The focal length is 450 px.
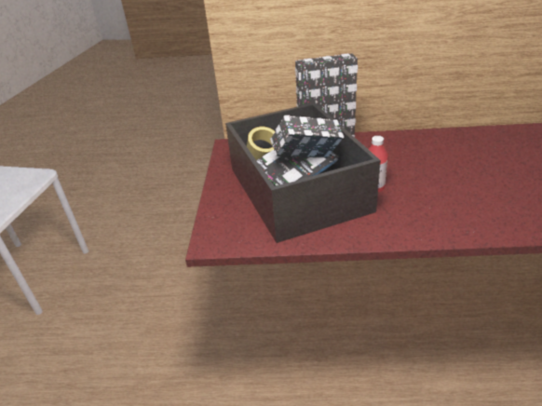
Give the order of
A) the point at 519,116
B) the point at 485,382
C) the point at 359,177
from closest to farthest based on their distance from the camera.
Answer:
the point at 359,177, the point at 485,382, the point at 519,116

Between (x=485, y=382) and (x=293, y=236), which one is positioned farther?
(x=485, y=382)

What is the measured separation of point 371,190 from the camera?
1206mm

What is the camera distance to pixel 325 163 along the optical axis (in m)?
1.31

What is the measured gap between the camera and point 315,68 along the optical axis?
4.670 feet

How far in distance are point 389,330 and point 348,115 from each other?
0.83 metres

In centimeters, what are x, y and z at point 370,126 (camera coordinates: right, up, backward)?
(42.0, 32.6, -192.2)

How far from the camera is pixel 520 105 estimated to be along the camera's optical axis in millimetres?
1851

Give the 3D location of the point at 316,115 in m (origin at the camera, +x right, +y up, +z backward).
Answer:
(0.144, 0.281, -1.449)

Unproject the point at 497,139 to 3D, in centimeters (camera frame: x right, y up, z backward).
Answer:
(77.1, 21.7, -153.2)

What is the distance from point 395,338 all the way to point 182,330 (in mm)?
828

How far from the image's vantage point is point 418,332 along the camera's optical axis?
1.71 meters

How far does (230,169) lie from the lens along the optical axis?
1.50 metres

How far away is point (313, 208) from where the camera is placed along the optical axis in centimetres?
116.6

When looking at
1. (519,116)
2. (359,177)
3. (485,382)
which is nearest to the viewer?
(359,177)

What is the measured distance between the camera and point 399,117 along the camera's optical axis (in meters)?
1.90

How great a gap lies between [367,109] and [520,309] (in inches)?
39.43

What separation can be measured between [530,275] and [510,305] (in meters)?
0.22

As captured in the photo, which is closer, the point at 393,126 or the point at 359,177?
the point at 359,177

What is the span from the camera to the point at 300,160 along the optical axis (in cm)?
131.1

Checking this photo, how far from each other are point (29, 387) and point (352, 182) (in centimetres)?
139.2

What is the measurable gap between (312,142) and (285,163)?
0.12 metres
